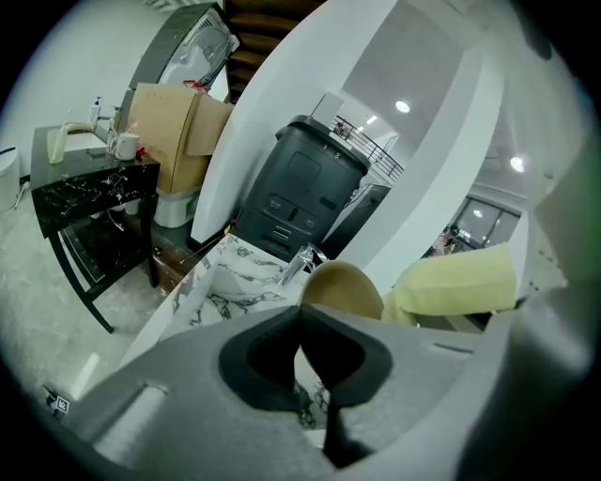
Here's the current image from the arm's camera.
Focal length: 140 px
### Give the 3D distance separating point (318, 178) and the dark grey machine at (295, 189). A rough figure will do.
14 cm

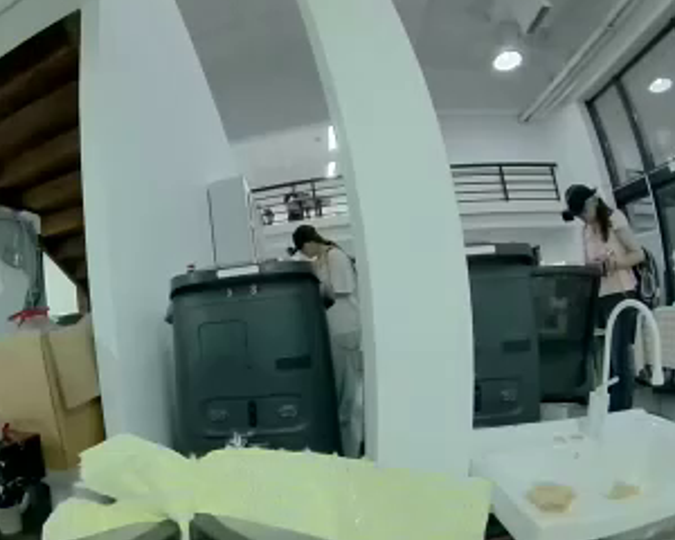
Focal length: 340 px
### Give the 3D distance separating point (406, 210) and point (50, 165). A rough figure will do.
228 cm

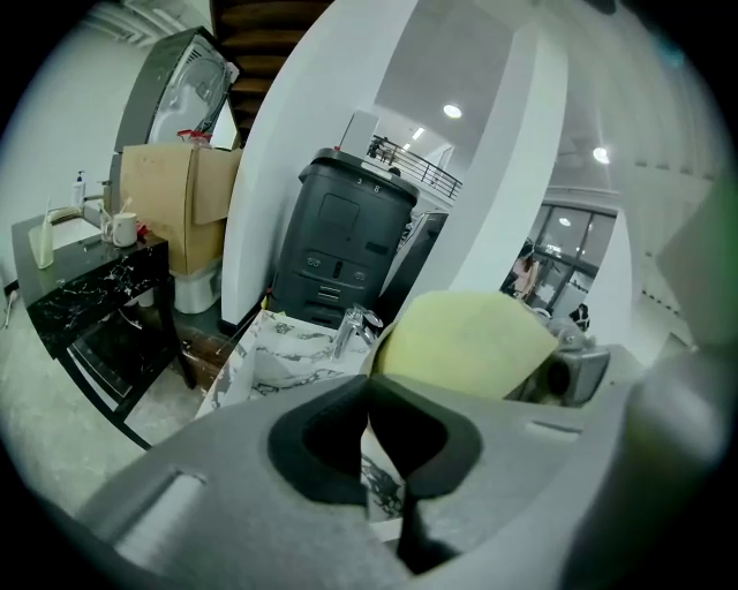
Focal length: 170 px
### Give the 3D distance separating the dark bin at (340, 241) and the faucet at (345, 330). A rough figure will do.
48 cm

